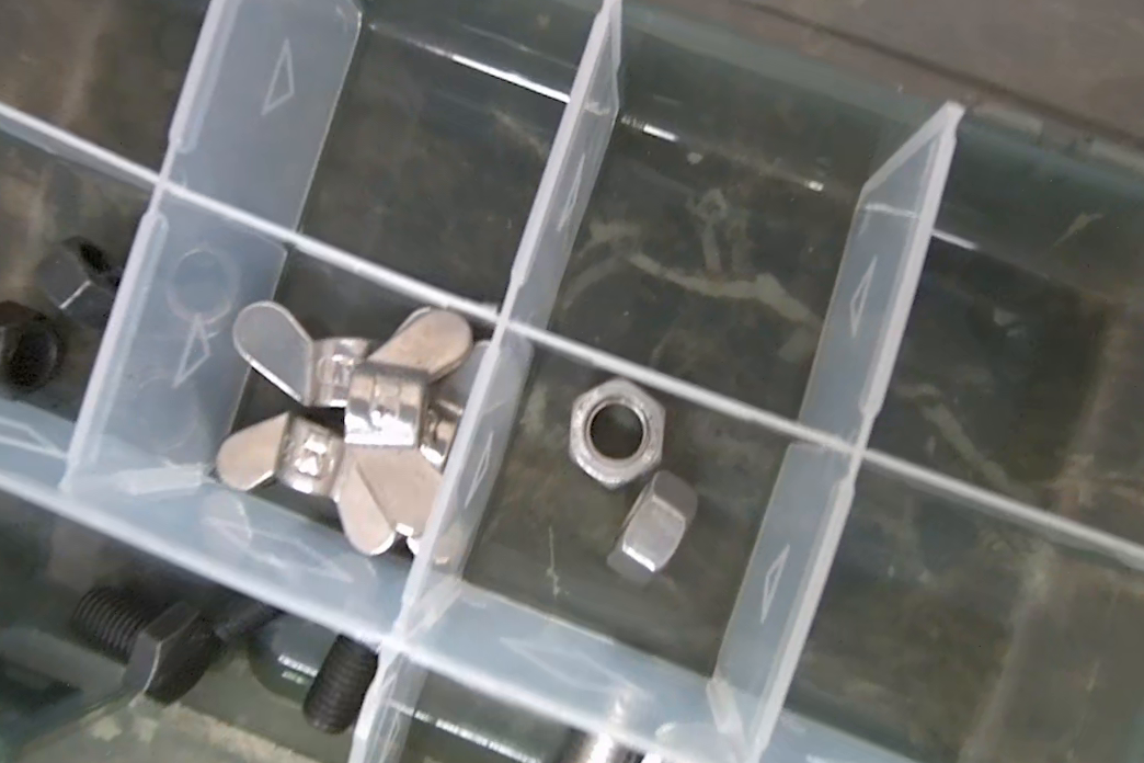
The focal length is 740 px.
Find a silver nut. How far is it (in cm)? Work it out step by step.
Position in the image: (621, 465)
Endpoints: (611, 486), (622, 380)
Apparent span = sqrt((622 - 611)^2 + (486 - 380)^2) = 107 px
Real span ≈ 2.5 cm
Depth = focal length * real span / apparent span = 740 * 2.5 / 107 = 17.3 cm
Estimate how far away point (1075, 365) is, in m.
0.19
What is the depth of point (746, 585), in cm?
19.1
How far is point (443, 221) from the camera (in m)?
0.20
